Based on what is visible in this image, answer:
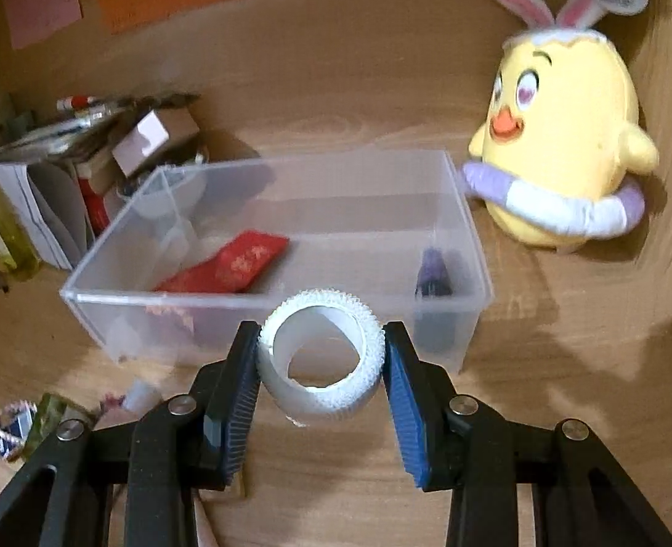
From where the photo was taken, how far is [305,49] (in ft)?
1.063

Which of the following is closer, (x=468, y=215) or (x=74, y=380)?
(x=468, y=215)

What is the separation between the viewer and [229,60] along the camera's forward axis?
0.337 meters

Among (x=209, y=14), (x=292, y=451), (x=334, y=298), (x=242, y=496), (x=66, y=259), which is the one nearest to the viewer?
(x=334, y=298)

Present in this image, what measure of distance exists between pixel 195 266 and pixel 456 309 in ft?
0.710

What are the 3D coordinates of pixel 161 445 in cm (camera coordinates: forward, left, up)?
(6.5, 3.4, -3.5)

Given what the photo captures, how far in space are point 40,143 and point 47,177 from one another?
40 mm

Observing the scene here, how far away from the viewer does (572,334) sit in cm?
23.1

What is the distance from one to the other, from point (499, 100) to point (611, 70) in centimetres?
9.8

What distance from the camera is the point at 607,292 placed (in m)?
0.250

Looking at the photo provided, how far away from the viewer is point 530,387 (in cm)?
21.0

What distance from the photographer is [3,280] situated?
1.124 ft

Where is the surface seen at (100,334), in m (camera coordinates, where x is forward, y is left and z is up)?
(0.237, 0.170, -0.048)

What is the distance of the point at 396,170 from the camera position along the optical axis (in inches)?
11.79

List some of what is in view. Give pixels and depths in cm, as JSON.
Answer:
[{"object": "small dark bottle", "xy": [433, 278], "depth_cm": 25.4}, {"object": "yellow bunny-eared plush", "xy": [560, 164], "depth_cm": 21.6}, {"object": "red packet", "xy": [227, 263], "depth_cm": 31.0}]

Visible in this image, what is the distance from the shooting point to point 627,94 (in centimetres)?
18.0

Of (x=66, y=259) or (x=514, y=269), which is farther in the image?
(x=66, y=259)

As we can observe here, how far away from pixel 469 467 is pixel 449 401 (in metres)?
0.022
